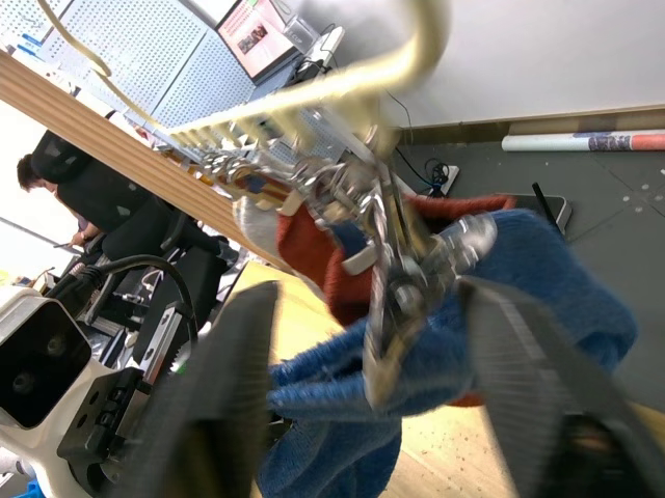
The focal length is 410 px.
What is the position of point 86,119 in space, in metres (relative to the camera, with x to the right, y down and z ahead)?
(-0.304, -0.161, 0.497)

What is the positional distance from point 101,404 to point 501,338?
0.18m

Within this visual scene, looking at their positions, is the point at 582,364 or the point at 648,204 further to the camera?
the point at 648,204

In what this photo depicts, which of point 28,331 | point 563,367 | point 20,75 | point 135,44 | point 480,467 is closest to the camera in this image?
point 563,367

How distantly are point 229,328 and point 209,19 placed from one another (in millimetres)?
1782

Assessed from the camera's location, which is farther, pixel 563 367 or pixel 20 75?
pixel 20 75

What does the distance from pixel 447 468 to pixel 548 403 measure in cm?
33.3

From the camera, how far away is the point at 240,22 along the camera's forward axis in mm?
1376

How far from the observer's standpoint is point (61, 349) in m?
0.17

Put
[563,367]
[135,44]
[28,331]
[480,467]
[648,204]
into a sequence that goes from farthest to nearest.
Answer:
[135,44], [648,204], [480,467], [28,331], [563,367]

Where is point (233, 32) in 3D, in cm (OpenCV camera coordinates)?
(-35.7, -77.5, 143.7)

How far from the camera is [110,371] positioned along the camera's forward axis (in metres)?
0.19

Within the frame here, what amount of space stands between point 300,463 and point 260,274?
0.61m

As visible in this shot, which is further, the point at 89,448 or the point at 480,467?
the point at 480,467

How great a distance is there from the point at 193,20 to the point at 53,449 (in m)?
1.71

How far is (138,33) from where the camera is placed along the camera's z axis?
1472 mm

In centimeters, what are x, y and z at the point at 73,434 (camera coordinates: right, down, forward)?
(-10.8, 7.6, 16.8)

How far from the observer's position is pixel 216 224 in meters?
0.59

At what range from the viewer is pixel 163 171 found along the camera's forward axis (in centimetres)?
55.4

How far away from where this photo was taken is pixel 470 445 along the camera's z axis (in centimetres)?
34.3

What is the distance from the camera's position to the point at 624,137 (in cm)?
114.1

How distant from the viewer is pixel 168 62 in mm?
1540
